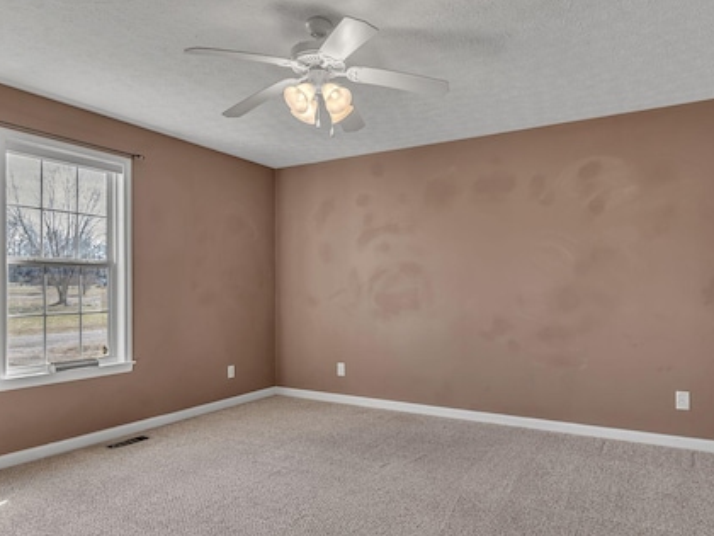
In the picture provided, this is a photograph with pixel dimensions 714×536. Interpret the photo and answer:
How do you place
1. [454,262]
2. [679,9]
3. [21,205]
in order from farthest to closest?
1. [454,262]
2. [21,205]
3. [679,9]

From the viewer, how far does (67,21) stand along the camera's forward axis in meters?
2.55

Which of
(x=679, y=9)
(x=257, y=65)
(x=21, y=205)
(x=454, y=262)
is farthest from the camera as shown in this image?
(x=454, y=262)

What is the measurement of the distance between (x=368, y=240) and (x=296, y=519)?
2.86 metres

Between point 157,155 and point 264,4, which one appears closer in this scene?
point 264,4

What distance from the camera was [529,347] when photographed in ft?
12.6

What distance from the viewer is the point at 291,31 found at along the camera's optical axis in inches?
99.4

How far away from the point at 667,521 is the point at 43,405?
394cm

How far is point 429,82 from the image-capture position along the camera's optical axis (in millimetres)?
2312

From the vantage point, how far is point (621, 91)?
3136 millimetres

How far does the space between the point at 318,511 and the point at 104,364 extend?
2.29m

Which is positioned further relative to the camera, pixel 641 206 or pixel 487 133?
pixel 487 133

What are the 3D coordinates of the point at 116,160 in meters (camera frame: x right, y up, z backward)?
(-1.87, 0.83, -4.01)

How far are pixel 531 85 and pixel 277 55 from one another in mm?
1615

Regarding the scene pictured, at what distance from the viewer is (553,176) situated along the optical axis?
3.79m

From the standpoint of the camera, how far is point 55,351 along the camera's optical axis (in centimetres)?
365

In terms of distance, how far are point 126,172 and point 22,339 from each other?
1450mm

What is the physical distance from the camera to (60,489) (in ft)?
9.51

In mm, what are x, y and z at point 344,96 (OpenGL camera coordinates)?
(-49, 817, -2349)

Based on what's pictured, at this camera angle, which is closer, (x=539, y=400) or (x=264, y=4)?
(x=264, y=4)

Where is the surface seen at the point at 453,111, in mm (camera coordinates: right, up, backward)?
(735, 1167, -3601)

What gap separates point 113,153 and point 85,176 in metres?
0.26

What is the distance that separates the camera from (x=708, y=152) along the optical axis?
10.5ft
